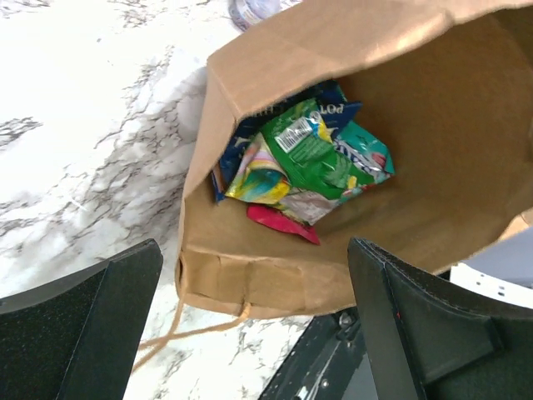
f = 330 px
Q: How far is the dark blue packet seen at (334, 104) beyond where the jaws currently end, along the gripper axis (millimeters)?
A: Around 177 mm to go.
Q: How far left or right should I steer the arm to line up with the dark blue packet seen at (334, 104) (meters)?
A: That's 0.068 m right.
